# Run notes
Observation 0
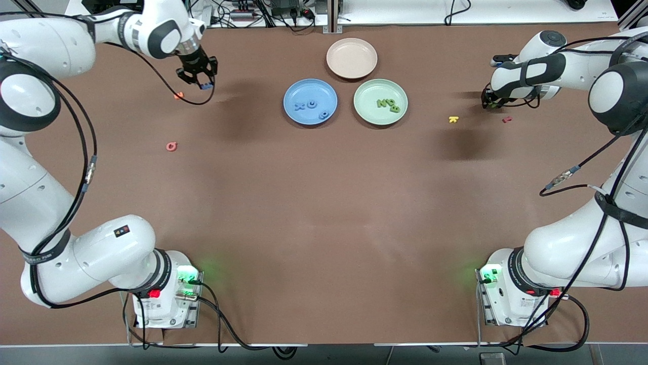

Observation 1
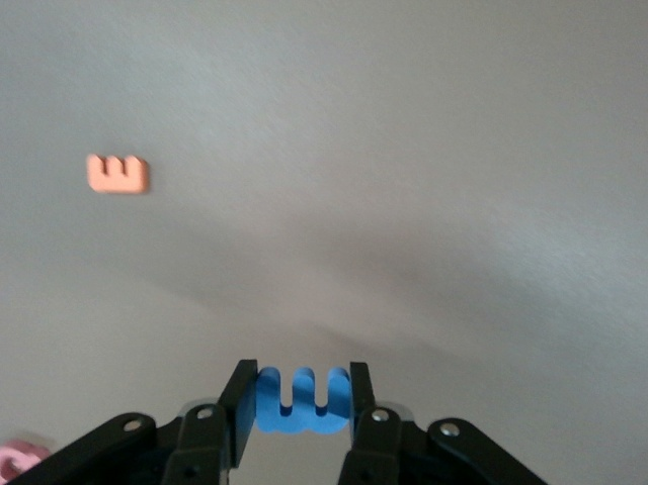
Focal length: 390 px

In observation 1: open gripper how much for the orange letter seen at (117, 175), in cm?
About 2.1 cm.

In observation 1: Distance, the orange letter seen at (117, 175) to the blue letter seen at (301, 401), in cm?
About 17.3 cm.

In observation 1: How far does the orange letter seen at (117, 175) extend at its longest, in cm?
About 3.6 cm.

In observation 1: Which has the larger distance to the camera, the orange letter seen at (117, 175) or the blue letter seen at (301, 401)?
The orange letter.

